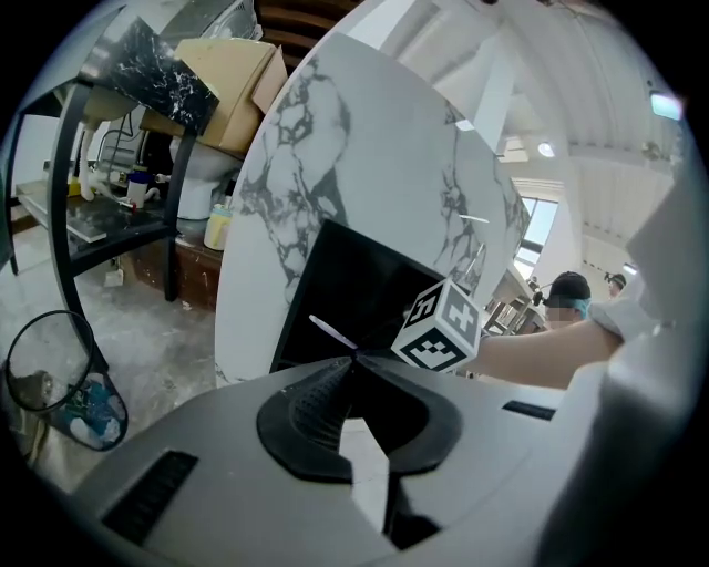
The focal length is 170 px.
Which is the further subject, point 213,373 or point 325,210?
point 213,373

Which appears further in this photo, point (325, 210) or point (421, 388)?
point (325, 210)

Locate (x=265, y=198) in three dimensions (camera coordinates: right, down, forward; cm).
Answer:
(-8.3, -7.7, 14.3)

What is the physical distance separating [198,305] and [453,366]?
3.024 feet

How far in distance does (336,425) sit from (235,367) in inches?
8.90

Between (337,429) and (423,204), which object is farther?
(423,204)

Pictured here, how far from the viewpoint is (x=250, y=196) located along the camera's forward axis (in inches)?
5.46

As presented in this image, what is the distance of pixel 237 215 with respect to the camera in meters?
0.142

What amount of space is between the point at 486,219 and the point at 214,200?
1.296 meters

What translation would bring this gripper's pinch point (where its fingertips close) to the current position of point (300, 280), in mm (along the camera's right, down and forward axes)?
(-64, -49, 72)

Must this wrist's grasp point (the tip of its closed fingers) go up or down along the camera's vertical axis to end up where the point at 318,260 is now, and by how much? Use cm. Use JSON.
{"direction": "up", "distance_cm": 7.1}

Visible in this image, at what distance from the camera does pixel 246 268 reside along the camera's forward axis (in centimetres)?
16.5

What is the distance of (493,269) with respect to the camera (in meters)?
0.259

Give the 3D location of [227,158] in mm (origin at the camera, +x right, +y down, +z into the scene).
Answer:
(-634, -612, 632)

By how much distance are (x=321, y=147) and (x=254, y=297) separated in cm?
17.7

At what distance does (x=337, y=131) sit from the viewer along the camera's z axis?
13.2cm

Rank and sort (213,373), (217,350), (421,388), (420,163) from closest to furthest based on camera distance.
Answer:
(421,388), (420,163), (217,350), (213,373)

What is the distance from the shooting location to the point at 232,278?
0.540 feet

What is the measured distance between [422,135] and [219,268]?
74.4 centimetres

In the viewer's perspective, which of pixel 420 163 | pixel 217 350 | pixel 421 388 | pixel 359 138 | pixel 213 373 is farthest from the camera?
pixel 213 373

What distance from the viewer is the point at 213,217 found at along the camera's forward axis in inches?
20.30

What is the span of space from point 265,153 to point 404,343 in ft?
0.797

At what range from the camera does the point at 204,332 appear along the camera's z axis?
1.728 ft

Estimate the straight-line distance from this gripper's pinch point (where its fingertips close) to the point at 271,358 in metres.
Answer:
0.181

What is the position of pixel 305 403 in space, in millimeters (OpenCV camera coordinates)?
(-20, 57, 63)

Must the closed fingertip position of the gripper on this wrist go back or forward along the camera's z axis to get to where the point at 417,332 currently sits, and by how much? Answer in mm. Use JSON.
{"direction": "forward", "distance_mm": 50}

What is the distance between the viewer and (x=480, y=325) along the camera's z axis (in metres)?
0.166
